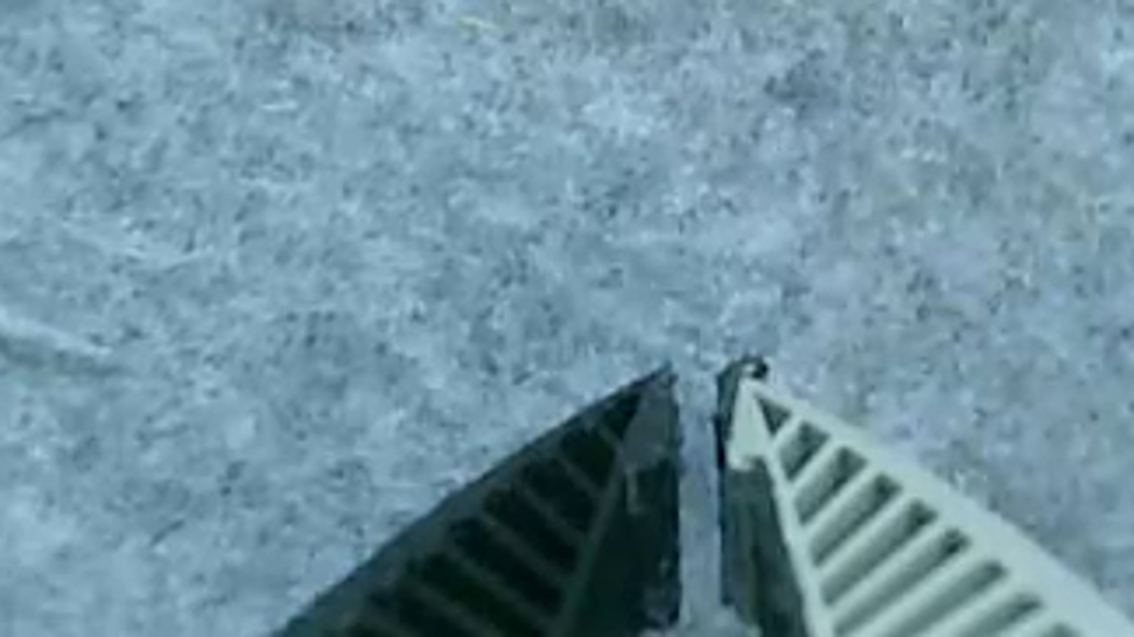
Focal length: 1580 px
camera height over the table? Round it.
around 14 cm
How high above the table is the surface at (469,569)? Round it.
around 3 cm
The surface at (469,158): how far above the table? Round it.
around 0 cm
